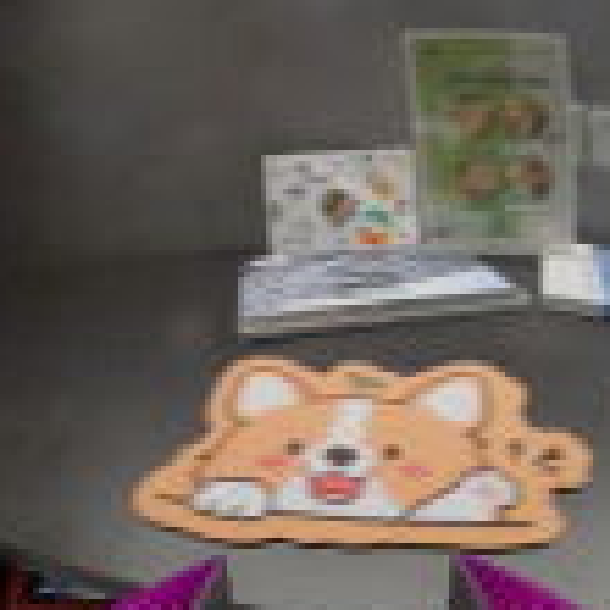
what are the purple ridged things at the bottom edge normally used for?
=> gripping and picking things up
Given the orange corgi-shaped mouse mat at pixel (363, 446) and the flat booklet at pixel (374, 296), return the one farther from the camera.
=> flat booklet
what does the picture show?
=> a blurry view past purple gripper tips of a flat dog-shaped item on a dark surface, with a stack of papers or booklets, a patterned card and a green sign with four round pictures behind it.
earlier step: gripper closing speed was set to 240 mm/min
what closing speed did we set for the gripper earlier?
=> the gripper closing speed was set to 240 mm/min.
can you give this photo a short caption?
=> a cartoon dog mat lies on a dark grey surface in front of some cards and booklets.
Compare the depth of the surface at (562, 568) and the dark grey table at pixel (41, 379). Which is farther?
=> dark grey table at pixel (41, 379)
